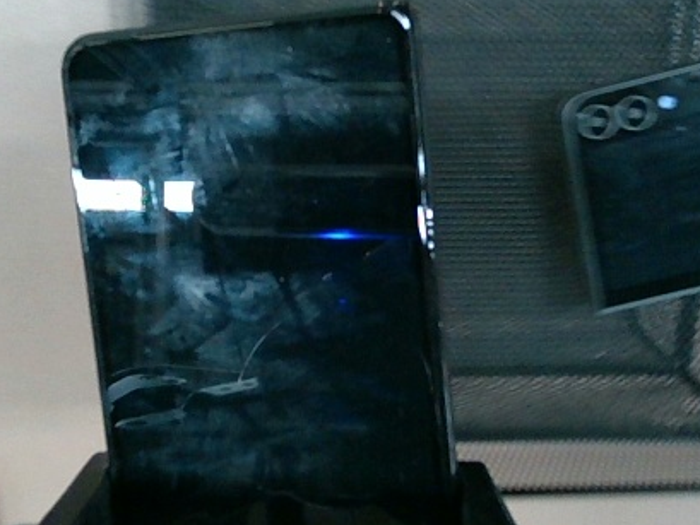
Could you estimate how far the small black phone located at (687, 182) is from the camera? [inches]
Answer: 9.3 in.
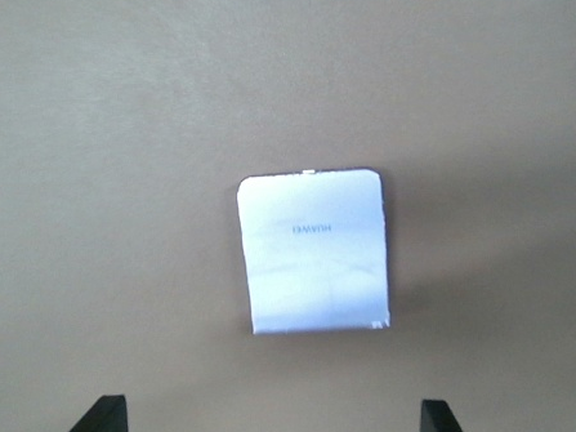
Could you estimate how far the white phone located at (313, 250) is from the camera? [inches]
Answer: 10.5 in.
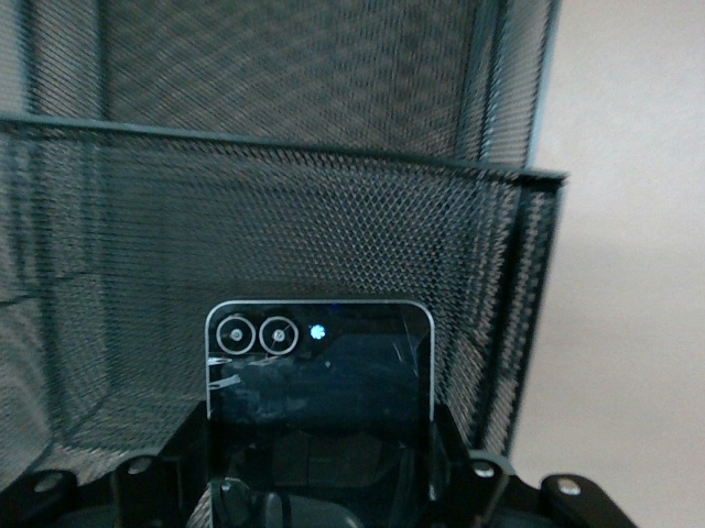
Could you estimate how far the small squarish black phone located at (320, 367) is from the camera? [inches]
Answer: 5.3 in.
